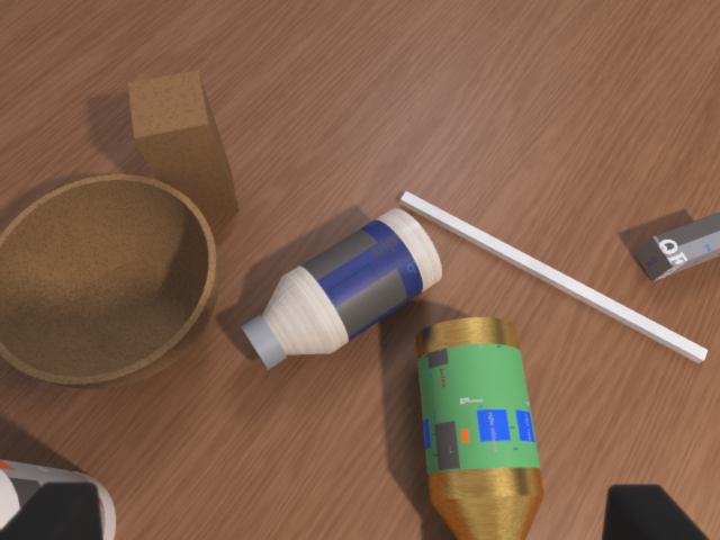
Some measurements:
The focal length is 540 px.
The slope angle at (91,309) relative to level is 0 degrees.
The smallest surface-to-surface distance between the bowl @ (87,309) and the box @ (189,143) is 5 mm.
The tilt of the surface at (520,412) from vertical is 52 degrees.
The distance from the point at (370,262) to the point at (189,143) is 124 mm.
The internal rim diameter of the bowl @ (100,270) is 117 mm.
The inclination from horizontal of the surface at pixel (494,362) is 13 degrees.
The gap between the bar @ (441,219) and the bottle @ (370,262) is 30 mm.
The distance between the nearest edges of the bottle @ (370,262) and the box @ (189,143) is 74 mm.
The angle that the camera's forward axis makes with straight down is 25 degrees.
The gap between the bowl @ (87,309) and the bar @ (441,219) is 136 mm.
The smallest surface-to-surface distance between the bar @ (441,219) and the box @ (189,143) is 115 mm.
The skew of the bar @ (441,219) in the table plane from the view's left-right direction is 32 degrees.
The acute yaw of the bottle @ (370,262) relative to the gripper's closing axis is 36 degrees.
